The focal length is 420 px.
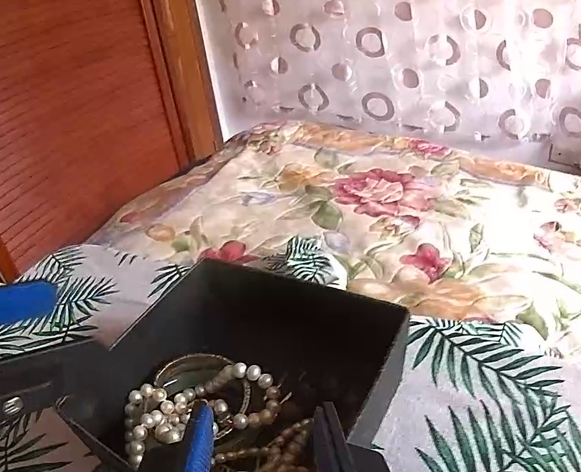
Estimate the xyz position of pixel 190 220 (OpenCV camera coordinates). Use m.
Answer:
(-0.222, -0.037, 0.914)

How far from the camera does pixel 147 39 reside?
3.638 feet

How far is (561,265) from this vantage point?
71.9cm

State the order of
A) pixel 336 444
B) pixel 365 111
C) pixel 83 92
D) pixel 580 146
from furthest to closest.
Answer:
pixel 365 111, pixel 580 146, pixel 83 92, pixel 336 444

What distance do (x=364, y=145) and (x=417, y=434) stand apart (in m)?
1.162

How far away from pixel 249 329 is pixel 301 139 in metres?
1.130

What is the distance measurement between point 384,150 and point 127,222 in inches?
30.48

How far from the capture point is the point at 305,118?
2.135m

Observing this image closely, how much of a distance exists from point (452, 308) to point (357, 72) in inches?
60.30

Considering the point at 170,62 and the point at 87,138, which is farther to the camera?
the point at 170,62

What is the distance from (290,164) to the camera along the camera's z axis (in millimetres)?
1188

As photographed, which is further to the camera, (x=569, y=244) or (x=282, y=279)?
(x=569, y=244)

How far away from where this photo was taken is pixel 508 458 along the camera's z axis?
168 mm

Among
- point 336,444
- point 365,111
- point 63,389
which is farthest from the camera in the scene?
point 365,111

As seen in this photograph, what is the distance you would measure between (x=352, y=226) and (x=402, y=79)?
1.227 metres

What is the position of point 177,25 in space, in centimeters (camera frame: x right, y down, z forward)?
(-53.6, -108.5, 184.2)

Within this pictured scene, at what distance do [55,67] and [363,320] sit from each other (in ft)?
3.321

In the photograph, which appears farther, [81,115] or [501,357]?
[81,115]

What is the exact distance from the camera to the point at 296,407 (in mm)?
197

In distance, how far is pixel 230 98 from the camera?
7.344 feet

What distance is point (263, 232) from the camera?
0.900 metres

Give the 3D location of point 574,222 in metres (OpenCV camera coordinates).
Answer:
(0.699, -0.068, 0.851)

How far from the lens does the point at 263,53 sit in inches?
79.31
